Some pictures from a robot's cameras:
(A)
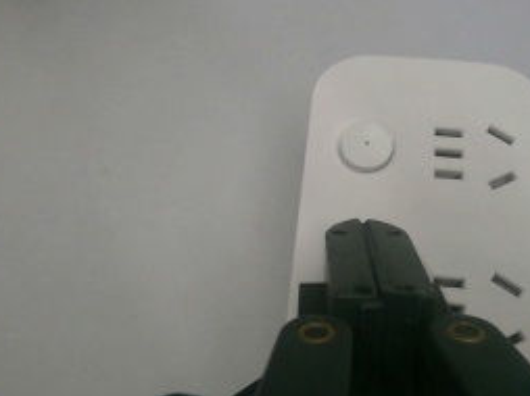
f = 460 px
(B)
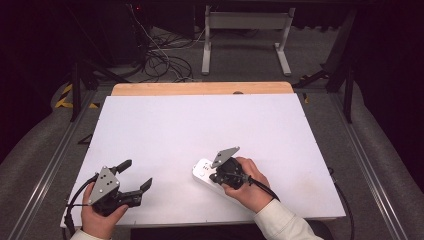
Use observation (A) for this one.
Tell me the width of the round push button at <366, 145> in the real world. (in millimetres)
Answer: 14 millimetres.
